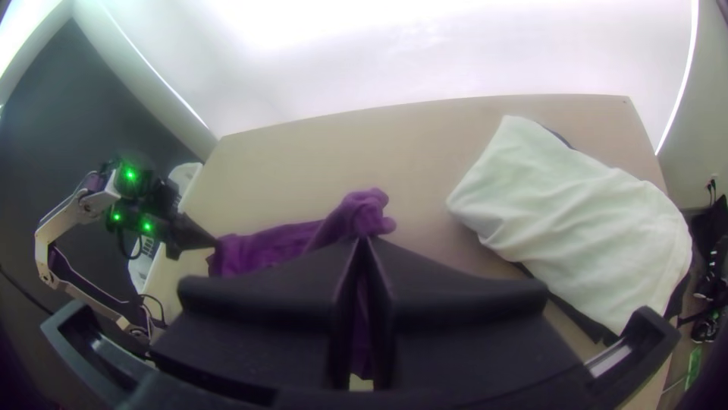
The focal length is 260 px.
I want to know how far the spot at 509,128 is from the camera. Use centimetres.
About 29.1 cm.

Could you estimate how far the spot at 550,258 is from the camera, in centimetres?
The spot at 550,258 sits about 20.6 cm away.

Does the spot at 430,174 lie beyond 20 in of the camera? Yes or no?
No

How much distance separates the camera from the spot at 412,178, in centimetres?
Close to 40.8 cm.

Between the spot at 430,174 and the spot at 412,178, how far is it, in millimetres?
Close to 29 mm.

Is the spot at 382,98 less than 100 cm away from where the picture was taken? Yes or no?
Yes

